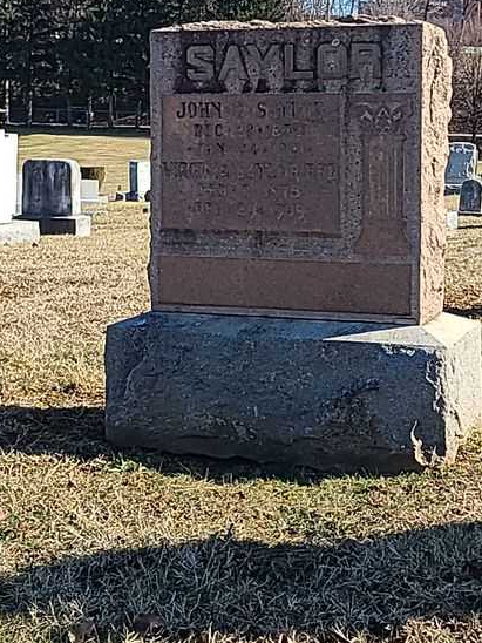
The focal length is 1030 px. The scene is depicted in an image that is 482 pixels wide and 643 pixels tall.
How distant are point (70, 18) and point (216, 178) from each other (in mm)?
46691

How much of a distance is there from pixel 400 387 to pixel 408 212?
0.77 meters

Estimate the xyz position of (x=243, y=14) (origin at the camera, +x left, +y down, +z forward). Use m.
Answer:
(-0.09, -14.17, 46.35)

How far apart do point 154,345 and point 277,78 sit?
4.45 feet

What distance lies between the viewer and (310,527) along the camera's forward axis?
380 cm

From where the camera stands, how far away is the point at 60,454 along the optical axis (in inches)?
185

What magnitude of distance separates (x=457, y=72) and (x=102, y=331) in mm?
37822

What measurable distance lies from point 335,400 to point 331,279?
572 mm

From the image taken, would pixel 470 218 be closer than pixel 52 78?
Yes

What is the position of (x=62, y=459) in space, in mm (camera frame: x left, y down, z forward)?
(779, 596, 4635)

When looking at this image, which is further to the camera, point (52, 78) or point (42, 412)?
point (52, 78)

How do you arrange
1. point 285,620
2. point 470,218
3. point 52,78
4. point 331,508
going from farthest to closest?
point 52,78
point 470,218
point 331,508
point 285,620

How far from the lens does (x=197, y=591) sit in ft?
11.1

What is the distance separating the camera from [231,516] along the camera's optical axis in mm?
3959

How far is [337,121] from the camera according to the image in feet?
14.8

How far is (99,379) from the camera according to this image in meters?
5.94

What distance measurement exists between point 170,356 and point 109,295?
13.0 ft

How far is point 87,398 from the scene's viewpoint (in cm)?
561

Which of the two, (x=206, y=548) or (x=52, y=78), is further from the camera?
(x=52, y=78)

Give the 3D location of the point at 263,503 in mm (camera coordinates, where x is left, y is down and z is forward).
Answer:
(-89, 702, 4099)

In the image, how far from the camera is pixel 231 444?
4.65m

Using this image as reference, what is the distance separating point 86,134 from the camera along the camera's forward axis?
4609cm

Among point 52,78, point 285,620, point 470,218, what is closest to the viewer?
point 285,620
